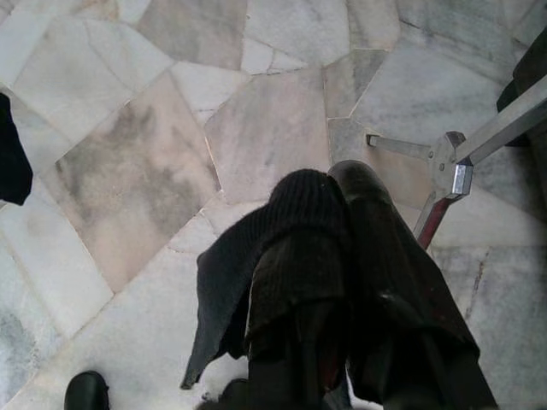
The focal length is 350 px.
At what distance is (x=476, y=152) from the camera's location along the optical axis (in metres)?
0.381

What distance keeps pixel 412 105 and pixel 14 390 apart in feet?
3.319

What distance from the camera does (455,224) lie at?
29.65 inches

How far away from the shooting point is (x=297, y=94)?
2.692 ft

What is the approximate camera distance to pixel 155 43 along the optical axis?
2.799ft

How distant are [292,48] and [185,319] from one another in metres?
0.679

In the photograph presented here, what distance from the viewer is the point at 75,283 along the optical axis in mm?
678

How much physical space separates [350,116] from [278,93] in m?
0.181

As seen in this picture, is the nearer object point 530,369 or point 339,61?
point 530,369

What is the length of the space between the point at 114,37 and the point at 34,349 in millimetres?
727

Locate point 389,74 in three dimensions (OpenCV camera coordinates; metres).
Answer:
(0.281, -0.315, 0.847)

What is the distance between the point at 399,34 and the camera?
882 millimetres

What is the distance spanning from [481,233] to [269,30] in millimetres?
700

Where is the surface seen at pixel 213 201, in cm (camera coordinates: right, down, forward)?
(-13.3, -0.2, 73.6)

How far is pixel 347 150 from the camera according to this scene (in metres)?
0.783

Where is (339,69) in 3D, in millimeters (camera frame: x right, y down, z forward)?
(158, -326, 845)

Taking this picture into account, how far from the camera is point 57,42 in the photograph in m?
0.847

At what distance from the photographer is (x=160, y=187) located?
74.0 cm

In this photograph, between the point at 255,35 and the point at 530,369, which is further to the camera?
the point at 255,35

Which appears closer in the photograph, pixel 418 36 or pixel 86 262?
pixel 86 262

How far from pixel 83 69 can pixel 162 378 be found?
723 mm
